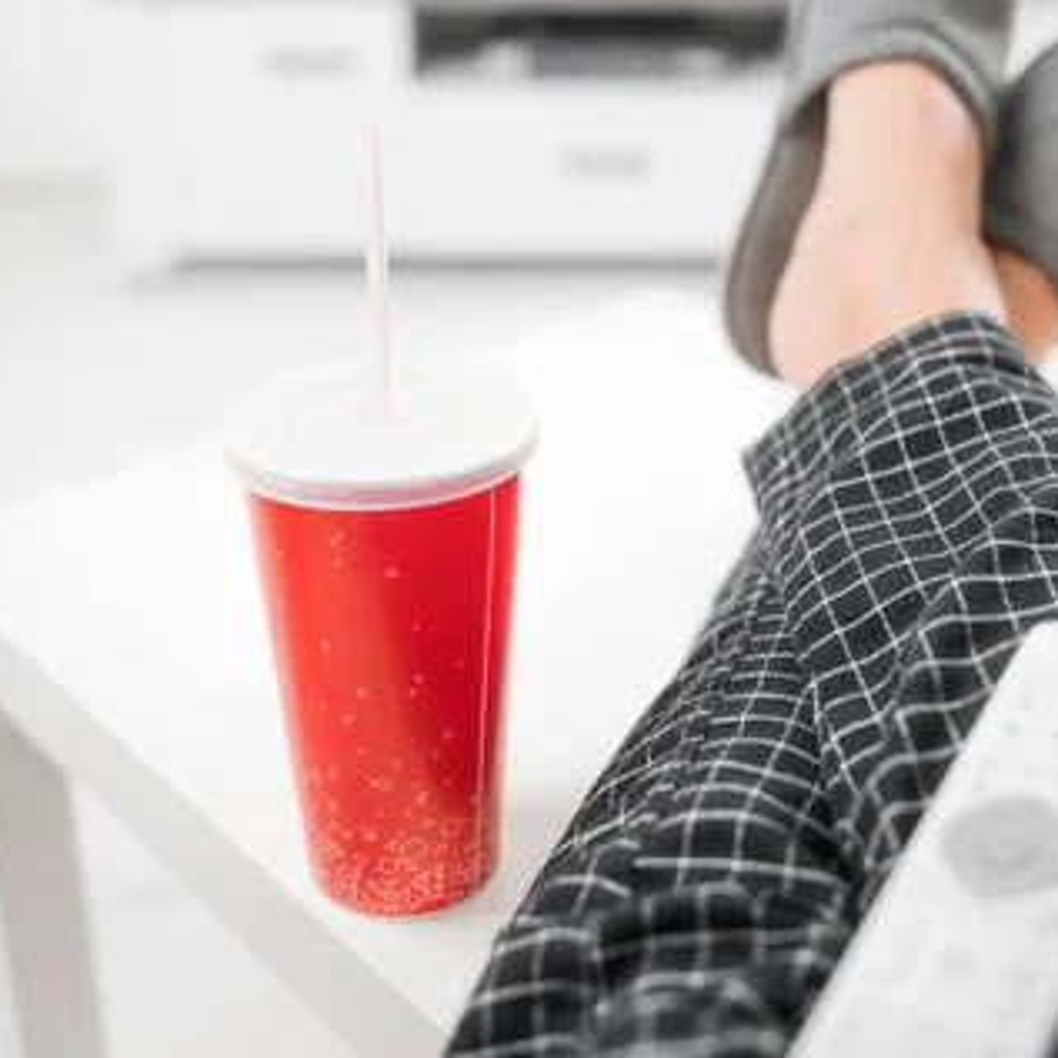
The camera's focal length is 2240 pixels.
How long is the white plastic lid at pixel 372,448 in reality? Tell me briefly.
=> Along its longest axis, the white plastic lid at pixel 372,448 measures 9.3 centimetres.
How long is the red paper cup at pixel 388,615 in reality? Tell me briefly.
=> Along its longest axis, the red paper cup at pixel 388,615 measures 16.9 centimetres.
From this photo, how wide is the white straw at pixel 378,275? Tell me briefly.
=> The estimated width of the white straw at pixel 378,275 is 0.5 centimetres.
